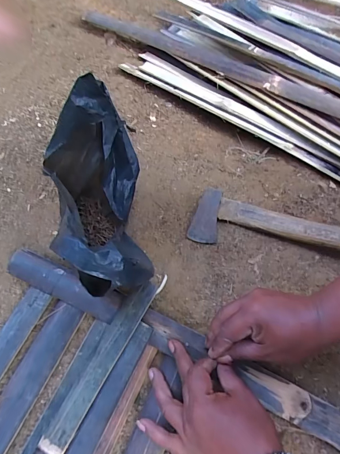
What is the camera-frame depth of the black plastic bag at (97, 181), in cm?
40.7
